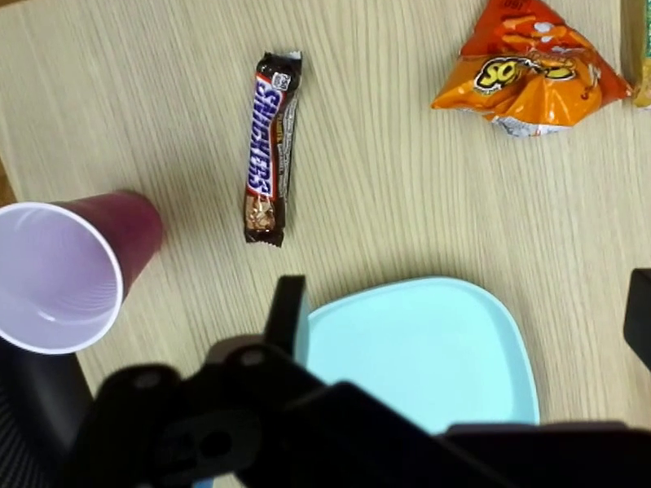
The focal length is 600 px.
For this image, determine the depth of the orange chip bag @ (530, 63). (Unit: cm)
Estimated at 34.5 centimeters.
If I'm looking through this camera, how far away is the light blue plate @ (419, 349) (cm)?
I'd estimate 47.1 centimeters.
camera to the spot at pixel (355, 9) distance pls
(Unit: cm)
Looks like 40.7 centimeters.
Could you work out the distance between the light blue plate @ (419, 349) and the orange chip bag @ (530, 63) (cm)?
Estimated: 23.3 centimeters.
